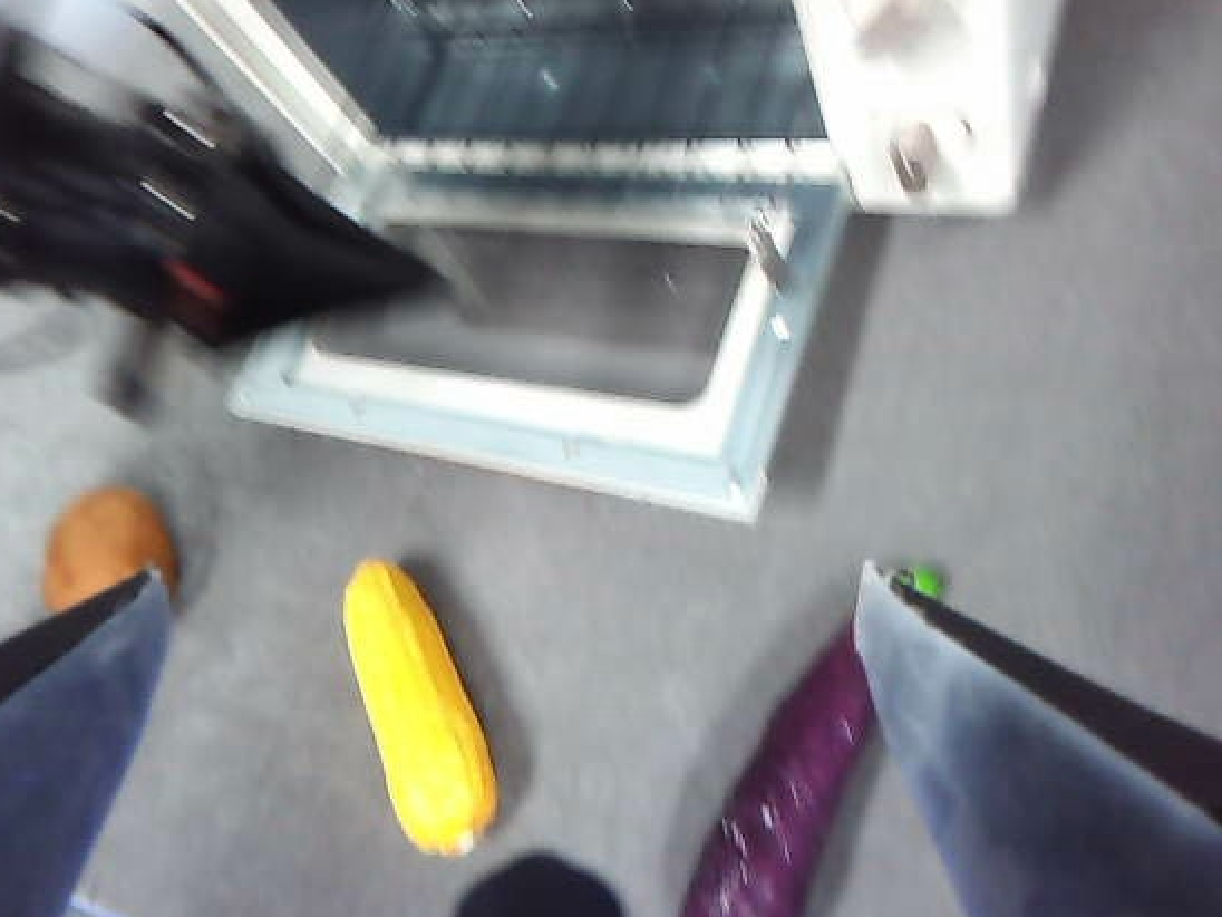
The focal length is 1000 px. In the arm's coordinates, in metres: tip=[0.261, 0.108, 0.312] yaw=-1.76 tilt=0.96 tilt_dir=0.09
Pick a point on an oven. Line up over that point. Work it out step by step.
Oven: at (866, 5)
Where the gripper would land: (803, 855)
Offset right in the picture: about 0.071 m
Offset up in the picture: about 0.244 m
Picture right, in the arm's axes = (cos(yaw), sin(yaw)) = (cos(-1.76), sin(-1.76)) = (-0.188, -0.982)
Picture up, in the arm's axes = (-sin(yaw), cos(yaw)) = (0.982, -0.188)
Move = offset right * picture right + offset up * picture up = 0.071 * (-0.188, -0.982) + 0.244 * (0.982, -0.188) = (0.226, -0.116) m
New position = tip + move = (0.261, 0.108) + (0.226, -0.116) = (0.487, -0.008) m
Length of the move = sqrt(0.226^2 + (-0.116)^2) = 0.254 m
Lined up to begin with (within 0.02 m)? 0.254 >= 0.02, so no
